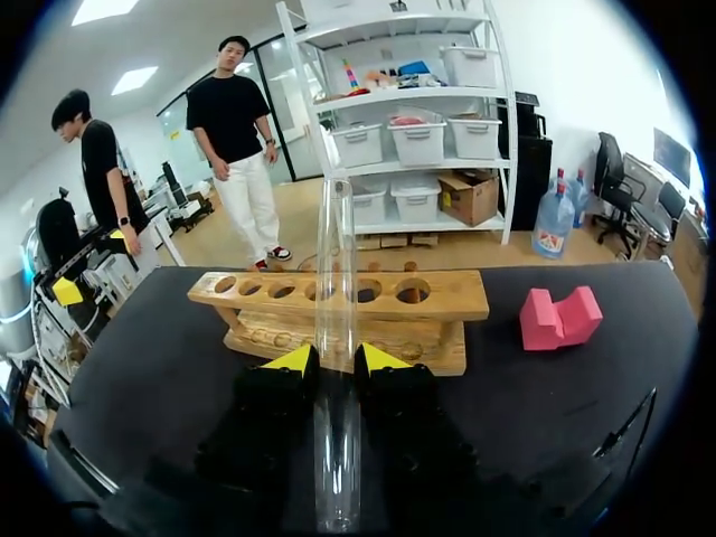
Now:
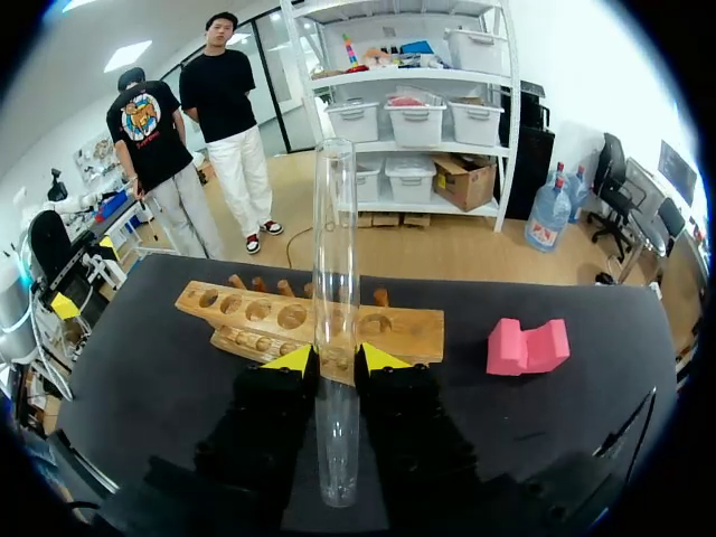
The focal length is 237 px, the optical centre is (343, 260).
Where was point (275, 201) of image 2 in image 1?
[282, 229]
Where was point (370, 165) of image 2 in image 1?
[376, 186]
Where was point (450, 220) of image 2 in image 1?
[457, 237]
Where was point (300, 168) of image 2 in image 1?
[305, 196]
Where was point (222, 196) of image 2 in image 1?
[227, 224]
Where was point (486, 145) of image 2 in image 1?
[487, 159]
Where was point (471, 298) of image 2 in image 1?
[495, 282]
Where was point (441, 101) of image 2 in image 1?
[441, 118]
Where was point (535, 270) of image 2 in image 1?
hidden
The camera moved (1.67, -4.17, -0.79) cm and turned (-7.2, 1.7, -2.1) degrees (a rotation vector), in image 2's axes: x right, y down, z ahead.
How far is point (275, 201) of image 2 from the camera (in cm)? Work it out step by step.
Match in image 1: (282, 229)
Lens distortion: small
Corrected for the turn = (282, 229) rotated by (7.2, -1.7, 2.1) degrees = (275, 195)
Parallax in y = 195 − 201 = -6 px, too small to triangulate
Depth by eye ≈ 219.9 cm
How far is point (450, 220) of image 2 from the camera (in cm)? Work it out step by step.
Match in image 1: (457, 237)
Lens distortion: too large to triangulate
Depth by eye ≈ 149.7 cm
